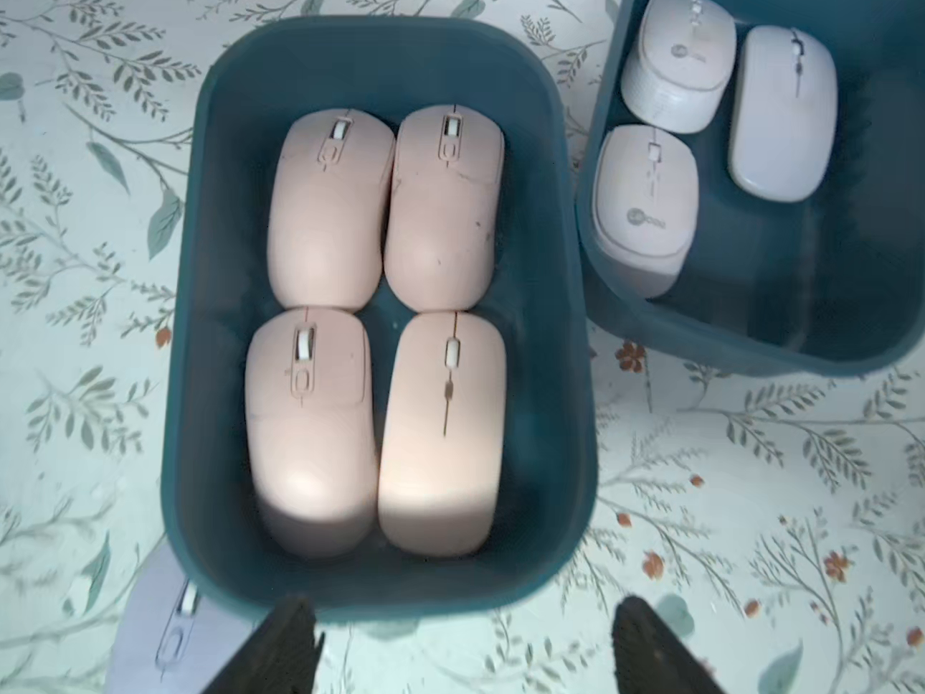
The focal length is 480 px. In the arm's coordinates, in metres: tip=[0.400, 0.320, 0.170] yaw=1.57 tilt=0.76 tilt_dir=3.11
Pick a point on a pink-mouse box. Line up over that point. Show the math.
Pink-mouse box: at (198, 303)
Where the gripper would land: (457, 559)
Error right in the picture ≈ -0.114 m
Error up in the picture ≈ 0.100 m
Picture right, in the arm's axes = (cos(yaw), sin(yaw)) = (cos(1.57), sin(1.57)) = (0.001, 1.000)
Picture up, in the arm's axes = (-sin(yaw), cos(yaw)) = (-1.000, 0.001)
Move = error right * picture right + error up * picture up = -0.114 * (0.001, 1.000) + 0.100 * (-1.000, 0.001) = (-0.100, -0.114) m
Goal = tip + move = (0.400, 0.320) + (-0.100, -0.114) = (0.300, 0.206) m
Length of the move = sqrt((-0.100)^2 + (-0.114)^2) = 0.152 m
Lined up to begin with (within 0.02 m)? 0.152 >= 0.02, so no
